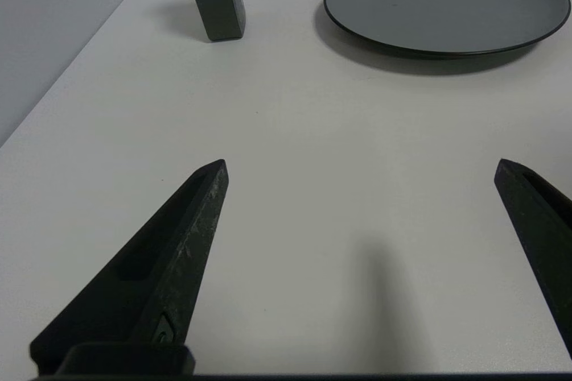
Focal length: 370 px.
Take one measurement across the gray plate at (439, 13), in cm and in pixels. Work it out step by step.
Physical size ≈ 20.5 cm
Edges: (328, 14), (568, 14)
Apparent size = 568 - 328 = 240 px
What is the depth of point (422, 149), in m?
0.247
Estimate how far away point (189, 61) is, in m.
0.340
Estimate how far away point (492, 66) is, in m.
0.301
